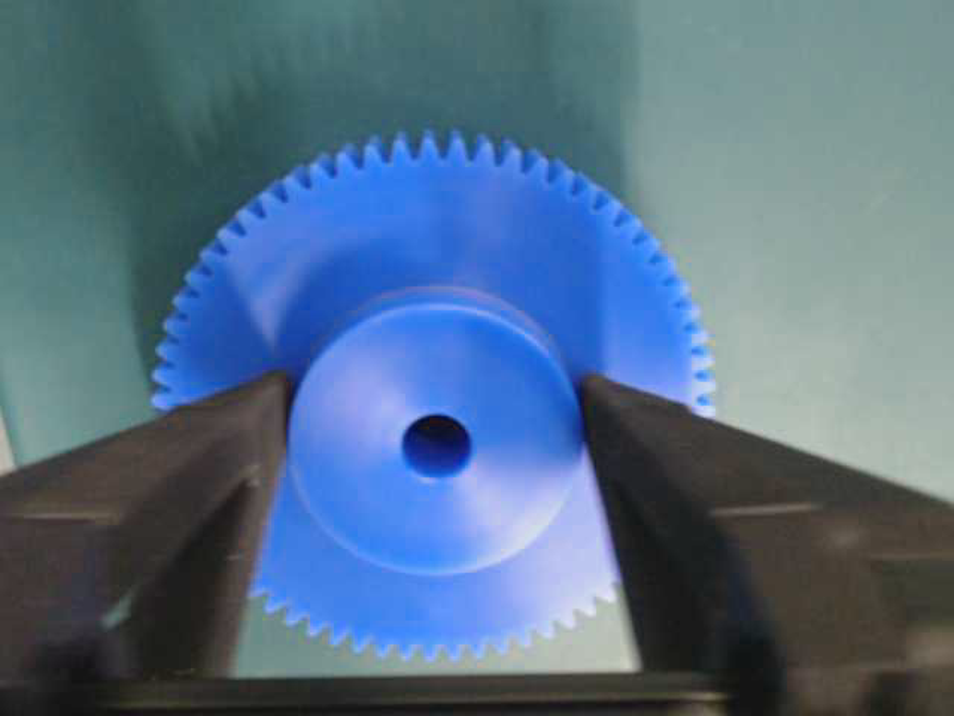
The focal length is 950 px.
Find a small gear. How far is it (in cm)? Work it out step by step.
Pixel: (436, 290)
Edge pixels: (319, 157), (571, 624)
Span in the image = √((571 − 319)² + (624 − 157)²) = 531 px
True span ≈ 9.9 cm
Depth = focal length × true span / span in the image = 950 × 9.9 / 531 = 17.7 cm
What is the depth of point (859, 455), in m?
0.202
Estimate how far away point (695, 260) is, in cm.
18.7
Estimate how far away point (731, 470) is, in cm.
11.0
